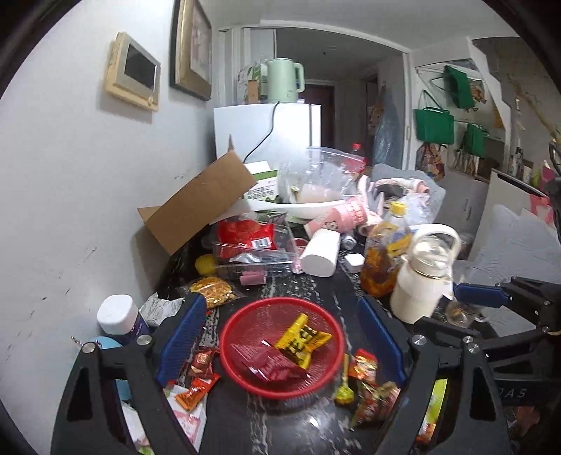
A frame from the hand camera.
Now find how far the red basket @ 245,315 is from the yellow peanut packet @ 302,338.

Best guess: 101mm.

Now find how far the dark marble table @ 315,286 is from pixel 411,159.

Best guess: 1867mm.

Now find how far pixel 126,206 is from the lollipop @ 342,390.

Best guess: 515mm.

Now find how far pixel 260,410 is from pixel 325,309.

Best guess: 236mm.

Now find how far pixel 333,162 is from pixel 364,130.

Best guess: 2700mm.

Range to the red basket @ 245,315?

Its depth is about 335mm.

